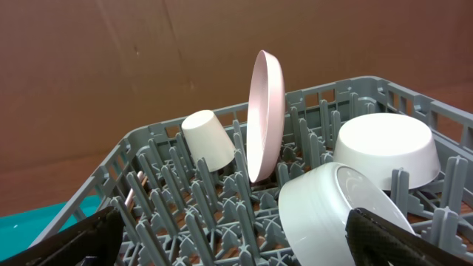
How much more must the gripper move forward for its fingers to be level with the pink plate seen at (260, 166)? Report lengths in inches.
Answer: 6.5 inches forward.
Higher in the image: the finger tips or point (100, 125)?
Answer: In the image, point (100, 125) appears higher than the finger tips.
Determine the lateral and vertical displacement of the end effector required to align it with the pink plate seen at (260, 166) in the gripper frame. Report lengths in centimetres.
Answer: You'd move 2.9 centimetres right and 8.1 centimetres down.
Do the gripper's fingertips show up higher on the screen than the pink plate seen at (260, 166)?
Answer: No.
